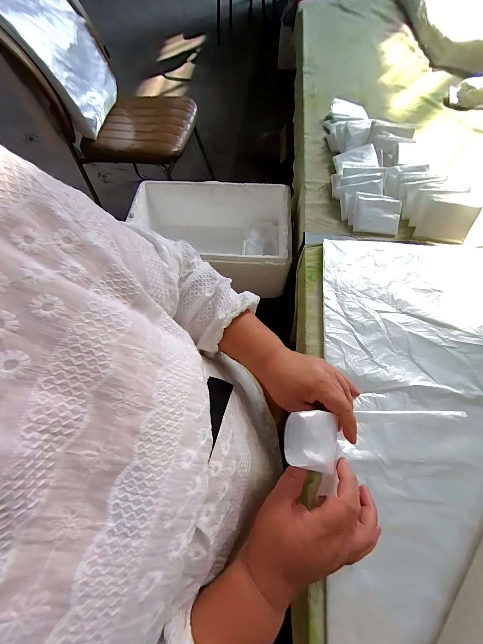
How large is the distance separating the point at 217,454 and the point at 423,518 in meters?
0.268

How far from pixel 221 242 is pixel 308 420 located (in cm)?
63.7

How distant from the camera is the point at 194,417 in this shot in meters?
0.214

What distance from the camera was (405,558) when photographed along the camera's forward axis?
274 mm

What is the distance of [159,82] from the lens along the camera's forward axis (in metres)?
1.657

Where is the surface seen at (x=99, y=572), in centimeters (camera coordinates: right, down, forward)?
(-8.5, 15.0, 14.3)

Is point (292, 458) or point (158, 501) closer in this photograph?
point (158, 501)

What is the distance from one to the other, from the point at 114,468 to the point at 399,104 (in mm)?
1034

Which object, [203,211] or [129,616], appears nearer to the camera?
[129,616]

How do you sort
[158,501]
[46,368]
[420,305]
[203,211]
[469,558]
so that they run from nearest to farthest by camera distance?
[46,368], [158,501], [469,558], [420,305], [203,211]

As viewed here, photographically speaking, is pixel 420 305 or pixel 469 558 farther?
pixel 420 305

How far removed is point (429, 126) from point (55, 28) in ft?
3.641

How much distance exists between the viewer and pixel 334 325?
1.302ft

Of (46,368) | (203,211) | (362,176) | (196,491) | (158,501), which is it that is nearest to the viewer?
(46,368)

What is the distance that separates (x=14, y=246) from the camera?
143 mm

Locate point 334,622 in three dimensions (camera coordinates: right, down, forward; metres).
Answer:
(0.099, 0.320, 0.255)

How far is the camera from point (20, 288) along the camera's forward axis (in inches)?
5.45

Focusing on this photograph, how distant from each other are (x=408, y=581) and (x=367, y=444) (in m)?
0.135

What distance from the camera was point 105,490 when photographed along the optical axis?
159mm

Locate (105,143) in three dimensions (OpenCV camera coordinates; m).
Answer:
(-0.523, -0.683, 0.917)

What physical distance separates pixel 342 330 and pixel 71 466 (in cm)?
37.3

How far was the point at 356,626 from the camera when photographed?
0.253 metres

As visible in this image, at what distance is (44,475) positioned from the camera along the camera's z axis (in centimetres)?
13.8
